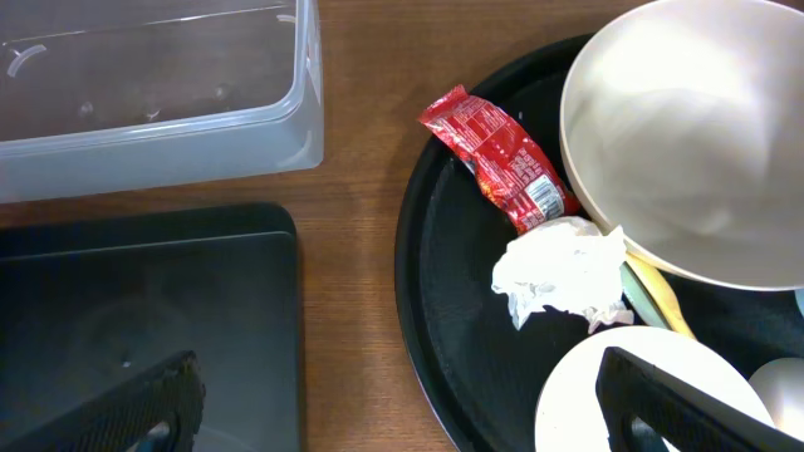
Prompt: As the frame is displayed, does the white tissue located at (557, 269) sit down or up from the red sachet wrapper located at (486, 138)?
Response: down

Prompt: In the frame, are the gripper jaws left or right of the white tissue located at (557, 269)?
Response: left

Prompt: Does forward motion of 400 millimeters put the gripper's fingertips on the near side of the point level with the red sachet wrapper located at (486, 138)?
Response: nope

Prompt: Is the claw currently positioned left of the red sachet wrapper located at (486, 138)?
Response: yep

